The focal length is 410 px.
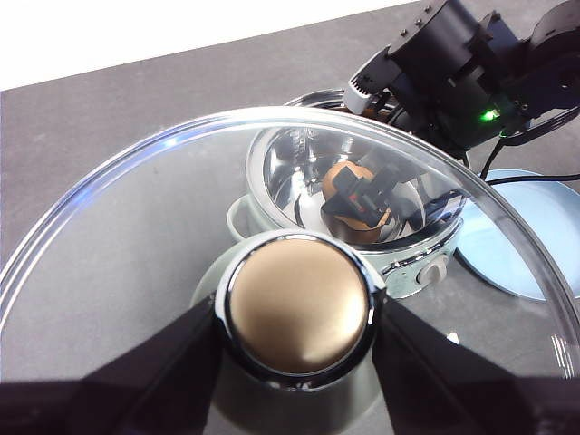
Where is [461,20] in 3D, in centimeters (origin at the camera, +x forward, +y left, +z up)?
(30.1, -12.0, 14.4)

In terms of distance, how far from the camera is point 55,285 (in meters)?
0.503

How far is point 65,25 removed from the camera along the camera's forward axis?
0.674 meters

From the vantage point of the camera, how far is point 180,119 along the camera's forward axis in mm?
688

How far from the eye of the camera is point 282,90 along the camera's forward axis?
73.0cm

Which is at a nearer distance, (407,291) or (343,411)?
(343,411)

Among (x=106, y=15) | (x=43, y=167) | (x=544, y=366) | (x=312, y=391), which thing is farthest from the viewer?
(x=106, y=15)

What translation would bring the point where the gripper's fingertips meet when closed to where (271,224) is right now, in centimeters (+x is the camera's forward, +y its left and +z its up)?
(25.3, 2.4, 2.1)

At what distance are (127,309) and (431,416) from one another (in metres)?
0.465

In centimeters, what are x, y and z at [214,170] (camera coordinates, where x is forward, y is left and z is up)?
(61.1, 12.2, 7.0)

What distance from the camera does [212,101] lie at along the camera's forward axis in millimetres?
715

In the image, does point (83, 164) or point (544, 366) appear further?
point (83, 164)

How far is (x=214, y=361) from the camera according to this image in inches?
4.39

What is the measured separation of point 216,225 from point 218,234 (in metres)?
0.016

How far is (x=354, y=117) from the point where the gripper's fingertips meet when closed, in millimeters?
96

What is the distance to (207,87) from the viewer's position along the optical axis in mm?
739

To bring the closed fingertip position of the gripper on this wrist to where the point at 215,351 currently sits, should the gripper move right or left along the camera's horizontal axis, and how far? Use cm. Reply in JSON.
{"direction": "left", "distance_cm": 2.2}

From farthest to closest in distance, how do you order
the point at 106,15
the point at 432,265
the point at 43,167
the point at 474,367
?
1. the point at 106,15
2. the point at 43,167
3. the point at 432,265
4. the point at 474,367

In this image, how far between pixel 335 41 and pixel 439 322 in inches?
23.35

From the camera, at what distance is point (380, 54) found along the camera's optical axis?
1.131 ft

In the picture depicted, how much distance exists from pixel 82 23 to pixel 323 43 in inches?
16.88

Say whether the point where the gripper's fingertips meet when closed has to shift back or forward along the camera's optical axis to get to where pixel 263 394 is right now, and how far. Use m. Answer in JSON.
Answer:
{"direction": "back", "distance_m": 0.025}

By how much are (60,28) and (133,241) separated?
40.5cm

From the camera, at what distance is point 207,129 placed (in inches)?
7.13

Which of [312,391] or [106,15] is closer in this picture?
[312,391]

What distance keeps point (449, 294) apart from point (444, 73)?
0.281 meters

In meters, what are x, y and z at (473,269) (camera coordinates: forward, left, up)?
(0.500, -0.214, -0.062)
